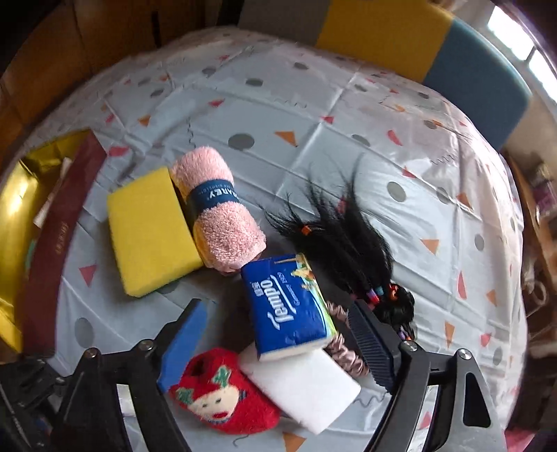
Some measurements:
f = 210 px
The spot at (342, 137) is at a depth of 26 cm.
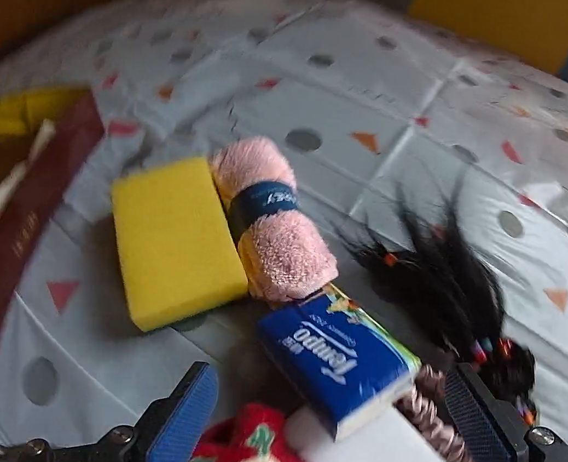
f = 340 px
The spot at (481, 294) is at a depth of 17 cm.
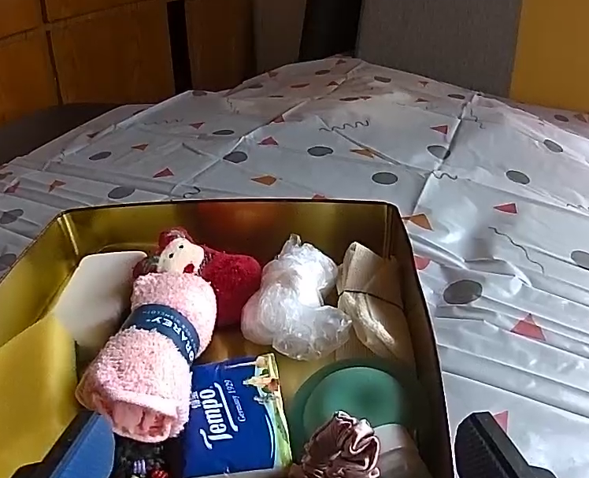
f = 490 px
The spot at (577, 267) is at a depth of 38 cm.
